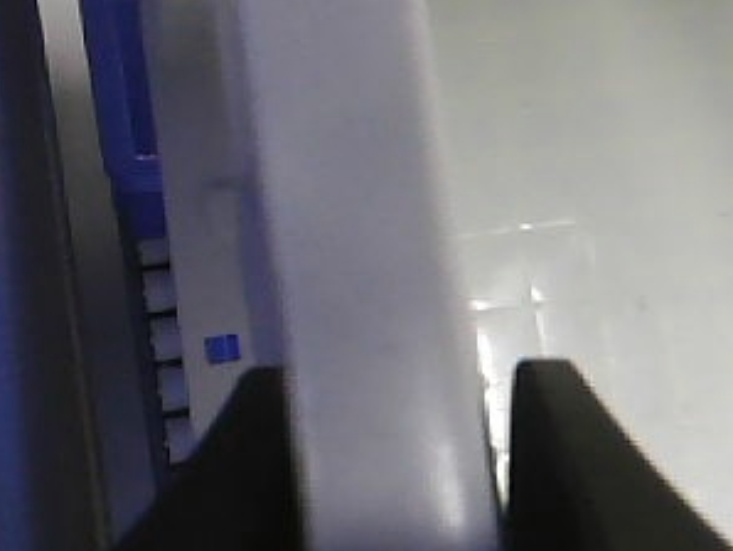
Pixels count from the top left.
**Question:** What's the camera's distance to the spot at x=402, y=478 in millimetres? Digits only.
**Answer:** 103

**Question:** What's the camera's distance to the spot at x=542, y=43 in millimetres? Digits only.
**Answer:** 320

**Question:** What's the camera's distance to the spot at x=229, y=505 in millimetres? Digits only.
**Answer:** 93

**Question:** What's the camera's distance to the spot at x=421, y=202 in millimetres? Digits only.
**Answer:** 108

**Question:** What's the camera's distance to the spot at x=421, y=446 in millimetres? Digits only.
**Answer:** 104

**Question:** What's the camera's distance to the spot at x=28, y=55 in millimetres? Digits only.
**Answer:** 325

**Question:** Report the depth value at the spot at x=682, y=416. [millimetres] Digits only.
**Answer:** 314

